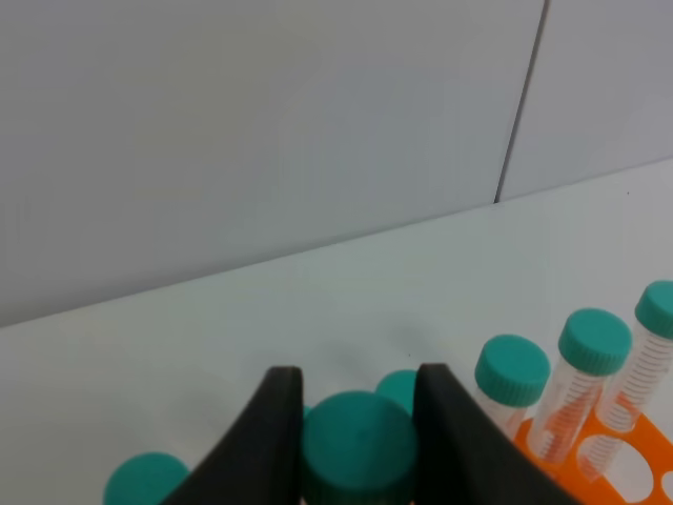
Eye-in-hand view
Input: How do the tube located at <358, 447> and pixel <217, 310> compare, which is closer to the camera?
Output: The tube located at <358, 447>.
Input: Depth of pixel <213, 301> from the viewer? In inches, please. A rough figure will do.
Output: 15 in.
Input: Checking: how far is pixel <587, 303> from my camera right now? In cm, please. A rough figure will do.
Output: 42 cm.
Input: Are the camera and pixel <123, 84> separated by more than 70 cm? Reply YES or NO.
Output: NO.
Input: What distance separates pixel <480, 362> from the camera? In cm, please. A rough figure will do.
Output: 21 cm.
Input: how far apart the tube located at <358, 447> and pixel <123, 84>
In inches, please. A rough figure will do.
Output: 10 in.
